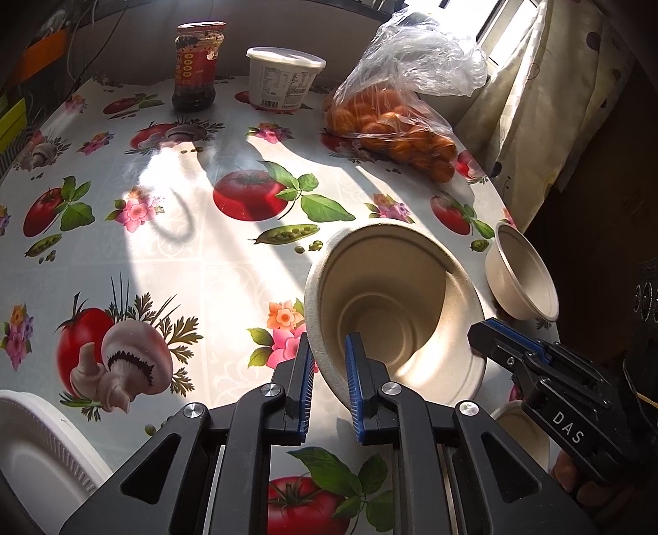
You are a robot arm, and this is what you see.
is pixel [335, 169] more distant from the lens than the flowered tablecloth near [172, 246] Yes.
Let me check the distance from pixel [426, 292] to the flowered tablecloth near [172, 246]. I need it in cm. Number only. 19.2
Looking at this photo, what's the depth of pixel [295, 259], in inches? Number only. 7.5
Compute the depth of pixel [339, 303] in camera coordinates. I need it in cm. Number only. 15.9
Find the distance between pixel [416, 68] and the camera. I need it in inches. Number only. 9.1
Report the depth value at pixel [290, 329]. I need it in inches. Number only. 6.4
